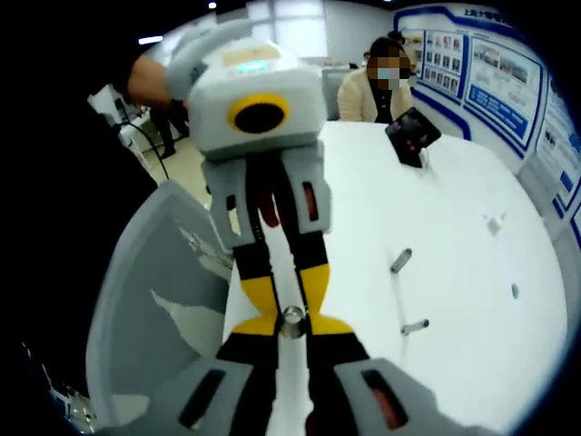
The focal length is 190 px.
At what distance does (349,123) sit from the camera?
612 millimetres

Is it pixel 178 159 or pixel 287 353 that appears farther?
pixel 178 159

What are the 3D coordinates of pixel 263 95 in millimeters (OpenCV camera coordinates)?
(-12, -51, 62)

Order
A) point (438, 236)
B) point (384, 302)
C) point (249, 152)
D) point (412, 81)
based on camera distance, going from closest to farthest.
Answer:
point (249, 152), point (384, 302), point (438, 236), point (412, 81)

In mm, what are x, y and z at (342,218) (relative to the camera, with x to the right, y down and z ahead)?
(90, -12, 341)

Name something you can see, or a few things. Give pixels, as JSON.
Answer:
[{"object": "round metal ring", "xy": [292, 318]}]

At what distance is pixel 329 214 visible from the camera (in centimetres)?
12.3

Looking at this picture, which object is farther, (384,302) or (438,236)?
(438,236)

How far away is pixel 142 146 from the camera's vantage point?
257.6cm

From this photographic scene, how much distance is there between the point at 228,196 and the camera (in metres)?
0.118

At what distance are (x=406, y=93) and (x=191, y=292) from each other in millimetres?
1119

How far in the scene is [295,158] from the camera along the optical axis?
120mm

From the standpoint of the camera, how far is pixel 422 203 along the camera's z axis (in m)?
0.347

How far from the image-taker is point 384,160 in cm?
45.0

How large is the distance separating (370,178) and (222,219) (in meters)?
0.381

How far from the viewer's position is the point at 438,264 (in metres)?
0.259

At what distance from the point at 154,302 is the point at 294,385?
225 millimetres

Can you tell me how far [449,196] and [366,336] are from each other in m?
0.391
